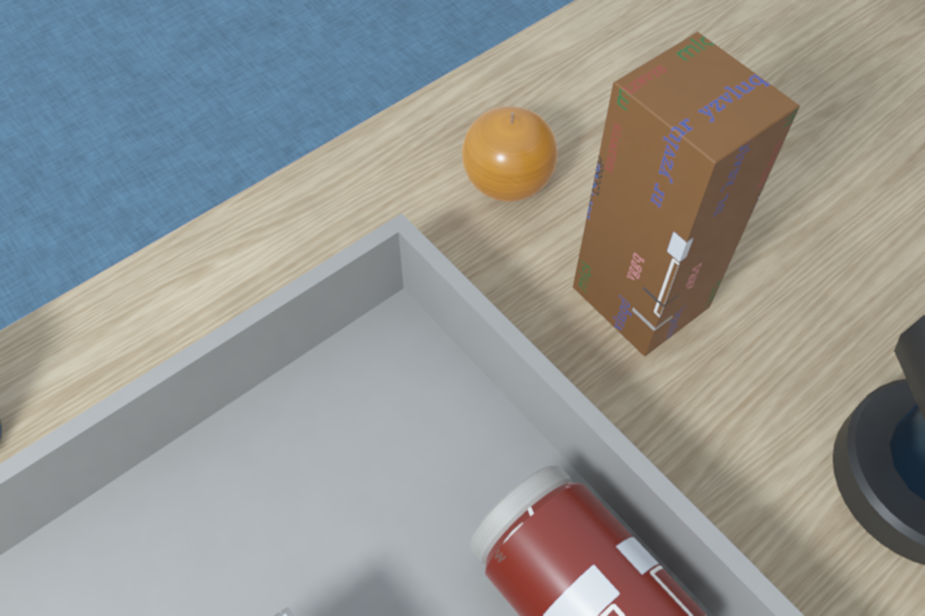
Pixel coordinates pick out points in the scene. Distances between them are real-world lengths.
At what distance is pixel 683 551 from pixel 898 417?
18.4 centimetres

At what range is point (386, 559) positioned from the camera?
0.576 meters

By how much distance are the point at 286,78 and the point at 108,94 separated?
38.2 centimetres

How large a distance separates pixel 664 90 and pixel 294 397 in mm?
329

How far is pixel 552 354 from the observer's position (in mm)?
662

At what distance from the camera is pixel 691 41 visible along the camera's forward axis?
53.2cm

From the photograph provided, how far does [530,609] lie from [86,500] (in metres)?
0.308

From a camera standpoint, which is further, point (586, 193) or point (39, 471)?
point (586, 193)

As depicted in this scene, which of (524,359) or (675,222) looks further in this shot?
(524,359)

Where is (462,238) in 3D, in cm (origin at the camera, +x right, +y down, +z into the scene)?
(0.0, -5.7, 72.0)

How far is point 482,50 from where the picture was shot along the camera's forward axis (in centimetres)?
199.8

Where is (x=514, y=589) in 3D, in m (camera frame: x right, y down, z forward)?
(0.030, 0.162, 0.510)

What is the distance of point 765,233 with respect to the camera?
724 millimetres

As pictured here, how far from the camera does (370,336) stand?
666 millimetres

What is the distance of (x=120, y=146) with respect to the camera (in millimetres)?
1836

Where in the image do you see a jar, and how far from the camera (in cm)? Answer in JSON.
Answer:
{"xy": [570, 555], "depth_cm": 49.6}

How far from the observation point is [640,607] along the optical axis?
1.578 feet

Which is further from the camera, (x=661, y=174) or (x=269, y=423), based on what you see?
(x=269, y=423)
